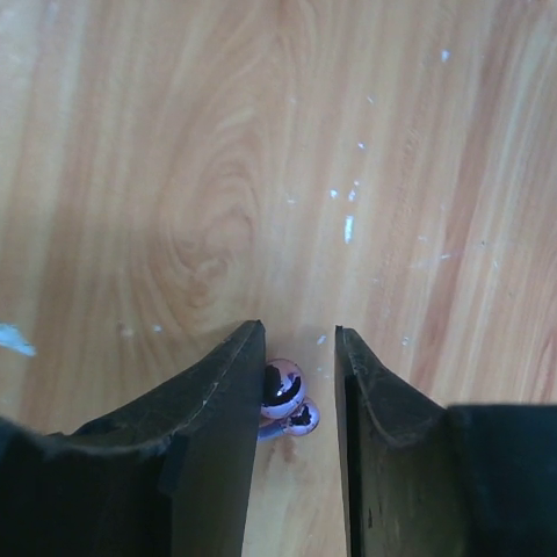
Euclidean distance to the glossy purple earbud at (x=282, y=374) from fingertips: 0.6 inches
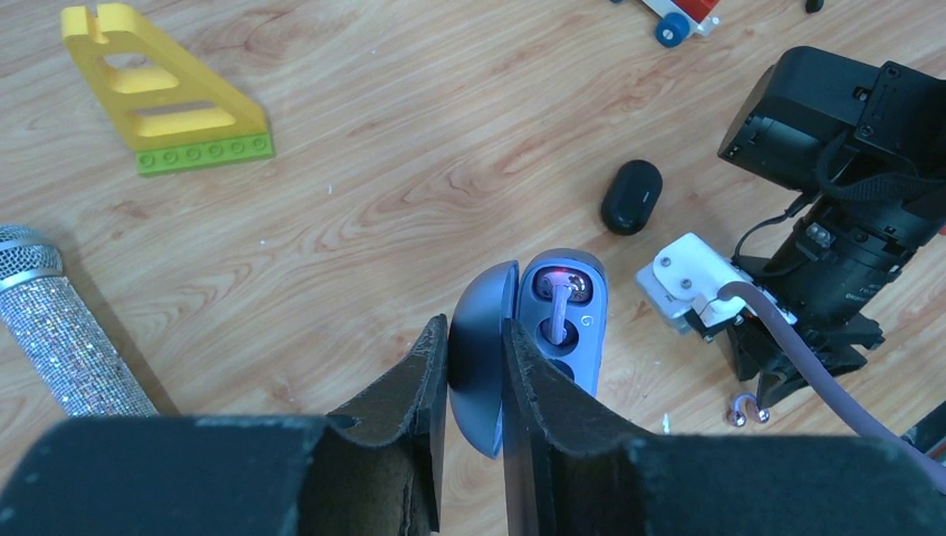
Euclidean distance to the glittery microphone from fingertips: 12.3 inches
